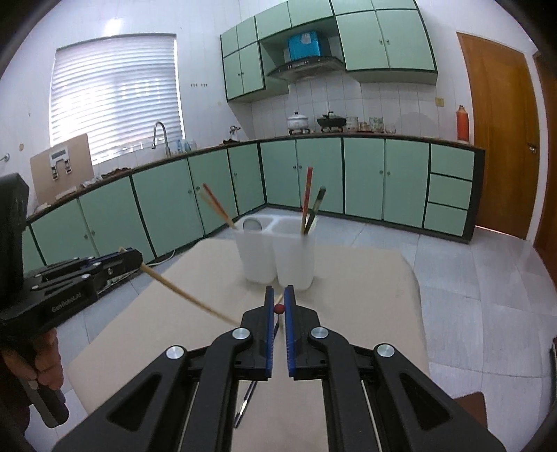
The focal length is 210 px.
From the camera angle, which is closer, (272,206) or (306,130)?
(306,130)

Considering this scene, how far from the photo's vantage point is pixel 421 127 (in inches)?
57.73

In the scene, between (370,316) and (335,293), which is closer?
(370,316)

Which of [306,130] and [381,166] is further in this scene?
[306,130]

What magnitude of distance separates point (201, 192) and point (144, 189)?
0.46 meters

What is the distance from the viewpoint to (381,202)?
1.58m

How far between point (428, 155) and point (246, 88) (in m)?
1.95

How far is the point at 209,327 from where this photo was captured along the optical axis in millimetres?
321

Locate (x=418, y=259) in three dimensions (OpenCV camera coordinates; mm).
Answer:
(915, 151, 1177)

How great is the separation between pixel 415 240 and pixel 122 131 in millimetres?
2648

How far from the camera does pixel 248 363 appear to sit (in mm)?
66

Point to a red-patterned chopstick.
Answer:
(279, 308)

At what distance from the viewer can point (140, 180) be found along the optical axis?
124.2cm

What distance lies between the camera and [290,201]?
2166 mm

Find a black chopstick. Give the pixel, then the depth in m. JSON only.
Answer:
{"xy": [245, 403], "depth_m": 0.197}

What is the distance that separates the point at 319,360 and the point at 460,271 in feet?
4.85

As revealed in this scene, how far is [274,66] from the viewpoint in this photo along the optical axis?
1828 mm

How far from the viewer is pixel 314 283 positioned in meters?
0.40

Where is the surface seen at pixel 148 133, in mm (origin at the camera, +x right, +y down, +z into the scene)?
(-1248, -991, 1591)
